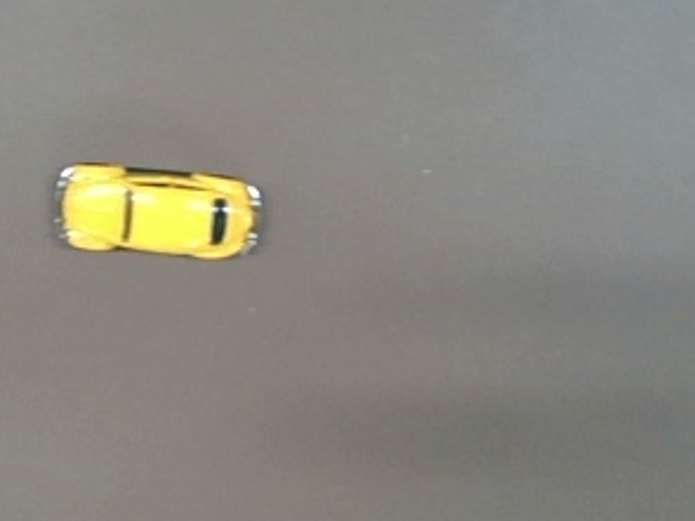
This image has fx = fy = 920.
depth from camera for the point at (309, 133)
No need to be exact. 53 cm
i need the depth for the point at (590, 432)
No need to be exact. 59 cm
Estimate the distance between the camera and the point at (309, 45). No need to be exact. 52 cm
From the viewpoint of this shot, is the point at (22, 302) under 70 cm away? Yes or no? yes
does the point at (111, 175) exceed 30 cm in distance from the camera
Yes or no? yes
